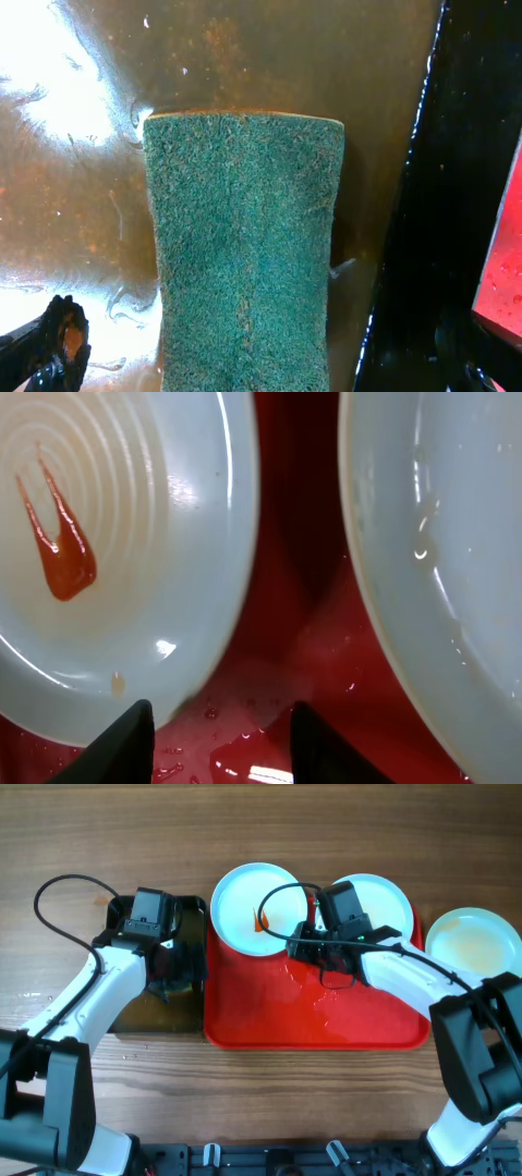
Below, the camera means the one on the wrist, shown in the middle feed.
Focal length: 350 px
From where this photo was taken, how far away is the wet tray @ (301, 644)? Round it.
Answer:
The wet tray @ (301, 644) sits about 10 centimetres away.
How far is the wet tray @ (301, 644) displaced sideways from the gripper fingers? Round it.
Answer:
Close to 2 centimetres right.
